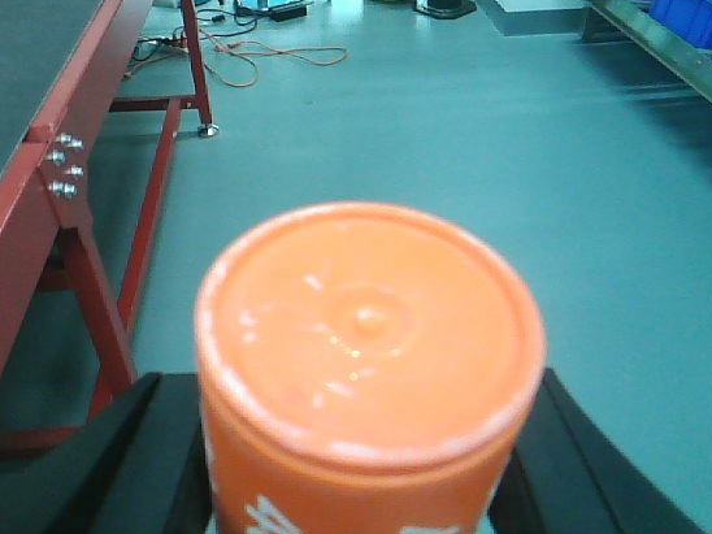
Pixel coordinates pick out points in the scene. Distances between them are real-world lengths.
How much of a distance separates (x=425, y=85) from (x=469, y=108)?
0.233 m

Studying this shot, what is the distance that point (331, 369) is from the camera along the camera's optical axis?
0.277 ft

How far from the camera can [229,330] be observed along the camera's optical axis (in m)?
0.087

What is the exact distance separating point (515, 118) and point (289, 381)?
92.63 inches

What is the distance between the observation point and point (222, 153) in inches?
83.20

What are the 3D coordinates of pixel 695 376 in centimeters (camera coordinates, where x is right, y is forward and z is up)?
(76.1, 148.1, -24.3)

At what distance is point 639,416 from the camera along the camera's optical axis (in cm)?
140.1

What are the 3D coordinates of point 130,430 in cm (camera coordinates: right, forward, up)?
(-3.4, 9.9, -2.5)

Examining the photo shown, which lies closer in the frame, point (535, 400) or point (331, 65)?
point (535, 400)

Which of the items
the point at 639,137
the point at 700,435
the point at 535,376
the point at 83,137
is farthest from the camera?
the point at 639,137

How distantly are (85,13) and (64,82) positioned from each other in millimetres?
258

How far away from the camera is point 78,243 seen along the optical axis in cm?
86.5

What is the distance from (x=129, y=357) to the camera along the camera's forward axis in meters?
1.081

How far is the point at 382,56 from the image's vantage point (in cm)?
266.4

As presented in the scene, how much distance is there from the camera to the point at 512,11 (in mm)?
2769

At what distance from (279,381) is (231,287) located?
1.7 cm

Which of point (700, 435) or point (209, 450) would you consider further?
point (700, 435)

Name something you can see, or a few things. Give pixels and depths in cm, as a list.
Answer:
- orange cylinder [369, 322]: 9.0 cm
